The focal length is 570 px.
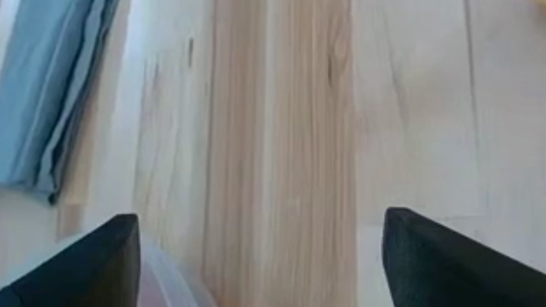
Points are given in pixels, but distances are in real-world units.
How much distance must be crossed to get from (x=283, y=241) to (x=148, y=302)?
0.06 m

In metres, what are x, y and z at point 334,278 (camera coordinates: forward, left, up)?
(0.211, -0.021, -0.045)

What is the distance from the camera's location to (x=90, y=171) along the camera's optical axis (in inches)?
12.89

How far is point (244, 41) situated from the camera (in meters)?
0.27

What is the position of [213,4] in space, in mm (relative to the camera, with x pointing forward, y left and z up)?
(290, 31, 77)

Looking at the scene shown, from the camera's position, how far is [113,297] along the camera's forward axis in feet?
0.28

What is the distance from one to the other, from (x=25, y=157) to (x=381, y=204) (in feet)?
0.74

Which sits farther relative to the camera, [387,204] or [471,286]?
[387,204]

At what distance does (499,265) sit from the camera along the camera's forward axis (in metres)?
0.08

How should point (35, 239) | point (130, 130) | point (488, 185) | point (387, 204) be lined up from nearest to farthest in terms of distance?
1. point (488, 185)
2. point (387, 204)
3. point (130, 130)
4. point (35, 239)

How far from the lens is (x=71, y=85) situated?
348 mm

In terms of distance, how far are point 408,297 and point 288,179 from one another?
0.14m

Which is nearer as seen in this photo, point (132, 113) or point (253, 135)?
point (253, 135)

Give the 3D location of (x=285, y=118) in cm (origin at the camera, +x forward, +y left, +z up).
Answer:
(24.3, -0.4, 1.5)

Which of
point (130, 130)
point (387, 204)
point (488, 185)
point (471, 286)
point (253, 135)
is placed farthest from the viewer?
point (130, 130)

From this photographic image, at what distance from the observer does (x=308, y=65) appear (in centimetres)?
24.1

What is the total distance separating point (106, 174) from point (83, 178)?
0.02m

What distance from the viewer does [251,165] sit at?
0.814 ft

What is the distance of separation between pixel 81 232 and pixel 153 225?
64 mm

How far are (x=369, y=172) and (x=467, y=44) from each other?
0.06m

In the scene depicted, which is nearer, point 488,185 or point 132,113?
point 488,185

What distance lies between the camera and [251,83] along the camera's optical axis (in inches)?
10.22

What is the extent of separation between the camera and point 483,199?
185 millimetres
